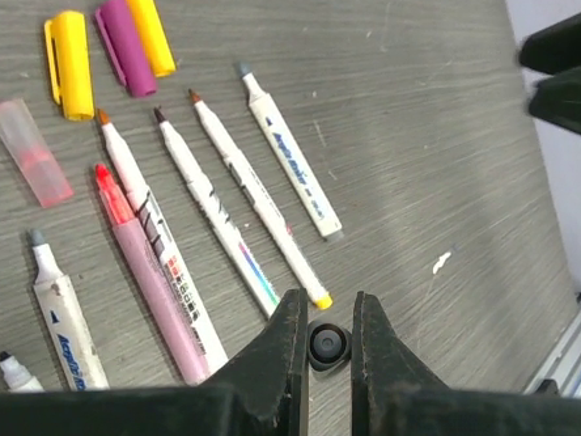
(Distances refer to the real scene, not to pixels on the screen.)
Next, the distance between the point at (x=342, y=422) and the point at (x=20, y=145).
21.6 centimeters
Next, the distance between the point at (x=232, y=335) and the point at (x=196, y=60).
13.8 centimeters
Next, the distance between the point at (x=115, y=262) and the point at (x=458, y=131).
33.2 centimeters
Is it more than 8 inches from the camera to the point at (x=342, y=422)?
yes
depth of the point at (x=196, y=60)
26.6 centimeters
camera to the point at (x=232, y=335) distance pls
25.1 centimeters
